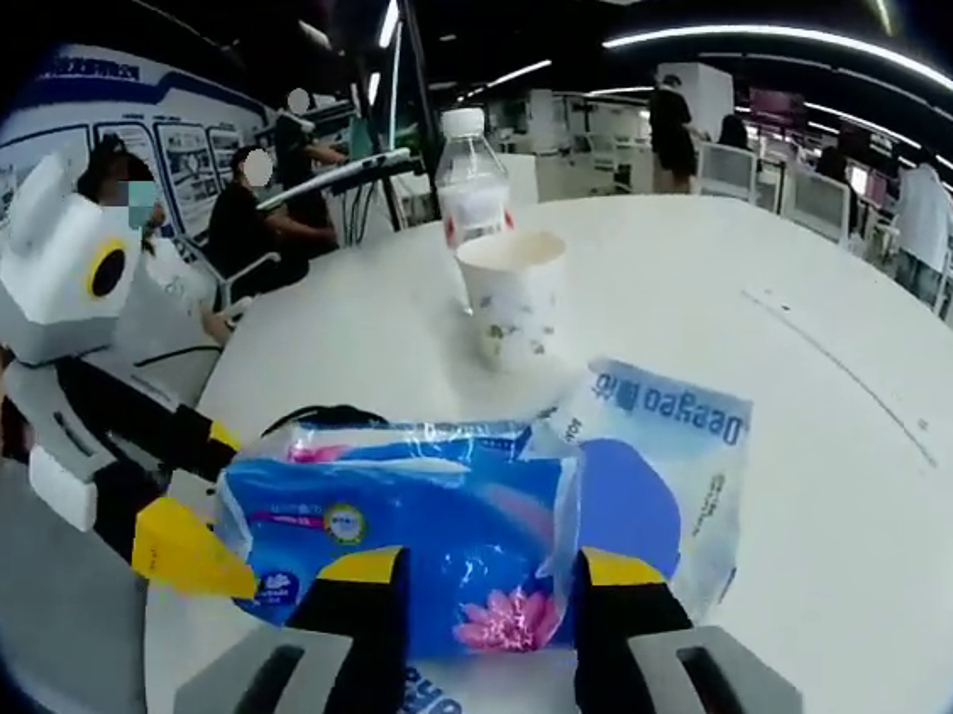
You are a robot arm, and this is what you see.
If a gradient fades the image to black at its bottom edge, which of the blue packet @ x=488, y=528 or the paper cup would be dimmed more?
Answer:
the blue packet
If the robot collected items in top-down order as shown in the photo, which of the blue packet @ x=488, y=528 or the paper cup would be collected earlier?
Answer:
the paper cup
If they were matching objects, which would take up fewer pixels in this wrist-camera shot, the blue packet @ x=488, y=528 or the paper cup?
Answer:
the paper cup
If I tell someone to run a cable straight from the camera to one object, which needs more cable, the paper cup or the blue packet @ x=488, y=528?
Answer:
the paper cup
